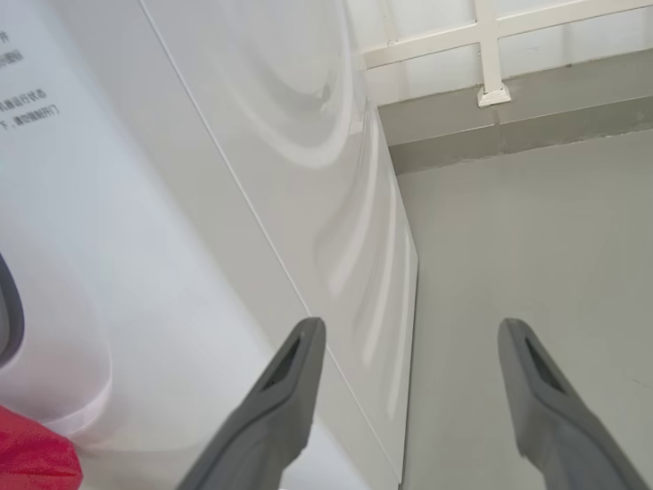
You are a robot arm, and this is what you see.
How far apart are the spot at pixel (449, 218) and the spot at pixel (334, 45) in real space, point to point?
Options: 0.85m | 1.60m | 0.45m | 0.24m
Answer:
0.45m
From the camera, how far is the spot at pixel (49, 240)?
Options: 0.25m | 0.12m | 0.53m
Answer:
0.25m
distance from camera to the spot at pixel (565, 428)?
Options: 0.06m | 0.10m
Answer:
0.06m
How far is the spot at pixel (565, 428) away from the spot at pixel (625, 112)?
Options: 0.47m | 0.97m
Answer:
0.97m
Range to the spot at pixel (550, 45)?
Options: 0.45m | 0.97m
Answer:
0.97m
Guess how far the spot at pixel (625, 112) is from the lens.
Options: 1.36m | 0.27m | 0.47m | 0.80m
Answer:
0.80m
